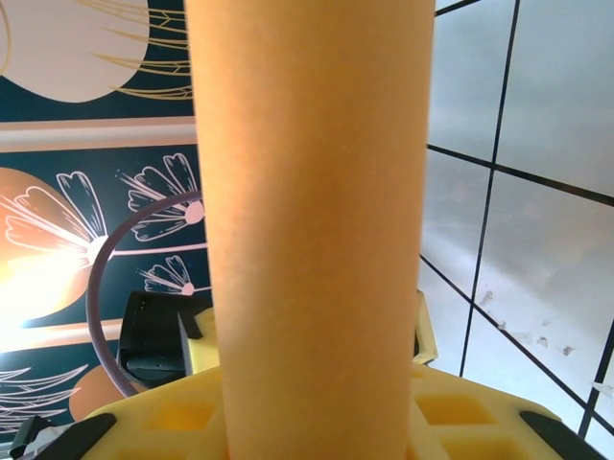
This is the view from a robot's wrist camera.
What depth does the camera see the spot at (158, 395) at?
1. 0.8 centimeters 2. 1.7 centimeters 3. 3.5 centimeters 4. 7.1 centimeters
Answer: 4. 7.1 centimeters
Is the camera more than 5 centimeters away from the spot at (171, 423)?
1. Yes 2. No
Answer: 1. Yes
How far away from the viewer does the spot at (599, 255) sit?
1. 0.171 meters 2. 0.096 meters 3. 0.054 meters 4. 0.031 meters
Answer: 1. 0.171 meters
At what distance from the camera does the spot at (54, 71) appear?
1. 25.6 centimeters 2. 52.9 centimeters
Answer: 2. 52.9 centimeters
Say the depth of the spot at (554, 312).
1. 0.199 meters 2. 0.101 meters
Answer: 1. 0.199 meters
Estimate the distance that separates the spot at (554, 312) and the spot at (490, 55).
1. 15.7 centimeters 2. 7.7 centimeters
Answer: 1. 15.7 centimeters
